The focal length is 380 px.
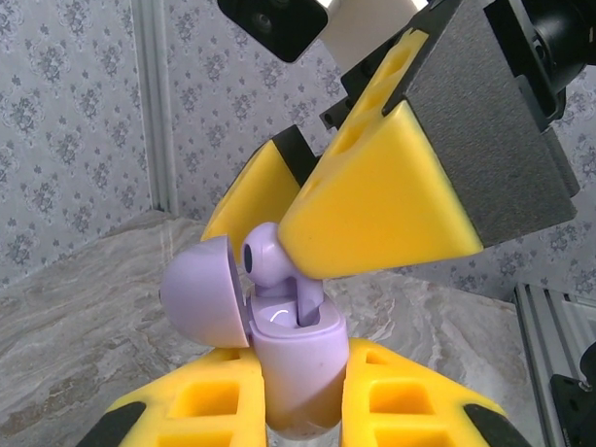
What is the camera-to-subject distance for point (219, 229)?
0.547 feet

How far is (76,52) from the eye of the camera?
0.598 meters

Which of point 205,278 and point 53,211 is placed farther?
point 53,211

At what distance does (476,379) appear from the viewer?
1.517 ft

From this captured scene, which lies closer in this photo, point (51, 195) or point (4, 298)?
point (4, 298)

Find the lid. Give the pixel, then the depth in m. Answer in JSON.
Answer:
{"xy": [204, 291], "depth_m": 0.078}

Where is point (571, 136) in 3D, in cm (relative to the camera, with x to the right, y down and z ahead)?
(39.6, -12.6, 54.7)

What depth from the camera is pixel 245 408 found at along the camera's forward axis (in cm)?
6.7

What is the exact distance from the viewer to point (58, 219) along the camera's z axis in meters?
0.633

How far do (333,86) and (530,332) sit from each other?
0.486m

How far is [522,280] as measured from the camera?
65.7cm

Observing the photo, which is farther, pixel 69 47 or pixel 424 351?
pixel 69 47

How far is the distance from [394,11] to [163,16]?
2.269ft

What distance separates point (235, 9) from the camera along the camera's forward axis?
0.156 m

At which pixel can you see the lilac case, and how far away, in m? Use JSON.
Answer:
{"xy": [295, 352], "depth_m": 0.079}

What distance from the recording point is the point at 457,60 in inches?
3.02

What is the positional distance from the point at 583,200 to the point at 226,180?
0.629 metres

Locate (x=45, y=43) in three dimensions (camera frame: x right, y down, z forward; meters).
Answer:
(-0.371, -0.265, 0.551)

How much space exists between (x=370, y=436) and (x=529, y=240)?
0.676m
